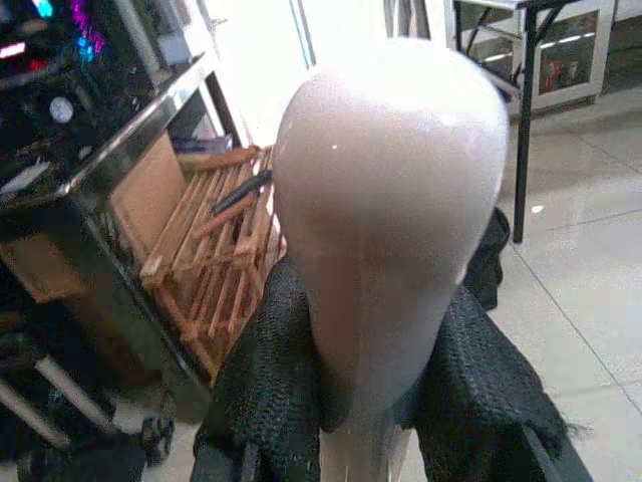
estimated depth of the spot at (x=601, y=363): 0.904 m
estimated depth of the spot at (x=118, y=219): 0.823 m
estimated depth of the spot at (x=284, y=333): 0.065 m
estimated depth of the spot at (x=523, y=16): 0.945 m
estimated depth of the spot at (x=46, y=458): 0.987 m
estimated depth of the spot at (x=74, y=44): 1.075 m
